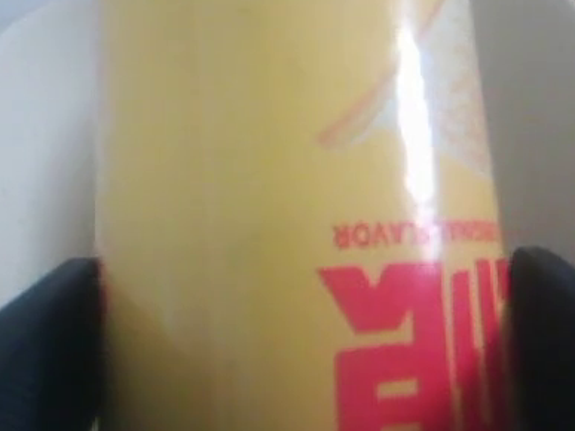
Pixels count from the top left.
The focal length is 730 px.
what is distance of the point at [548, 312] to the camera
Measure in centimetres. 10.4 centimetres
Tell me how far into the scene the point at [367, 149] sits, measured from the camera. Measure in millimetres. 94 millimetres
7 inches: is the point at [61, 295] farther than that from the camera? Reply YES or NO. NO
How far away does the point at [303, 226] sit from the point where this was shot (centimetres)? 9.1 centimetres
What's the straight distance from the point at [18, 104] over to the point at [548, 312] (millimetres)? 173 millimetres
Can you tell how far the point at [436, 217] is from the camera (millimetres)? 96 millimetres
